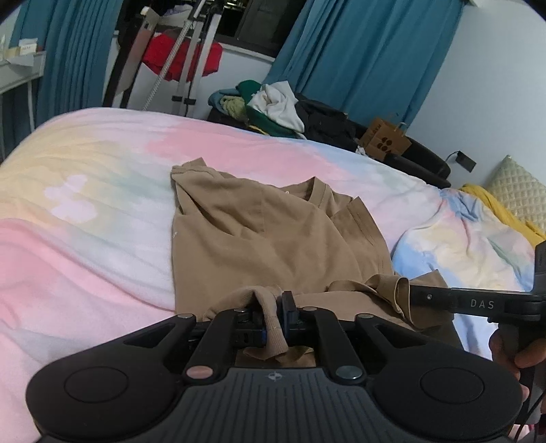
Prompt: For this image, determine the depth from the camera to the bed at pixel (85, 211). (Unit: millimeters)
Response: Depth: 211 mm.

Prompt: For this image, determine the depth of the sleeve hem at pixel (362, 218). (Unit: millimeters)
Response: Depth: 328 mm.

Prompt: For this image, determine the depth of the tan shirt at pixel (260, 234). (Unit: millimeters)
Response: Depth: 261 mm.

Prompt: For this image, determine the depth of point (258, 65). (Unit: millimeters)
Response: Depth: 1350 mm.

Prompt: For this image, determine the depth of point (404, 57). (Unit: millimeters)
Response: Depth: 1366 mm.

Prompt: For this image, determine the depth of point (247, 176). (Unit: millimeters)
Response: Depth: 396 mm.

